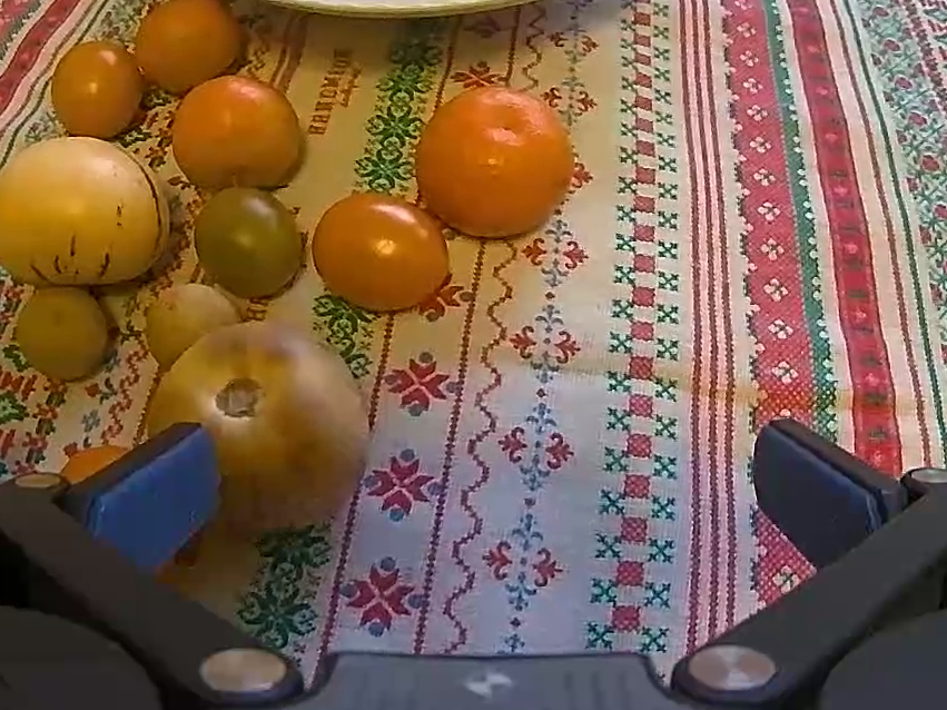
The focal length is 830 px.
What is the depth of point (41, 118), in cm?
27.8
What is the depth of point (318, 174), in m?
0.26
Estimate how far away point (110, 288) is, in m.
0.23
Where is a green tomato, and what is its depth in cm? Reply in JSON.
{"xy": [247, 239], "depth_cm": 22.0}
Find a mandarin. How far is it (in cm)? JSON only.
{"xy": [494, 155], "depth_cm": 22.2}
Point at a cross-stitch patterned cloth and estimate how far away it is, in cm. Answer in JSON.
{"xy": [927, 179], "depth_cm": 26.5}
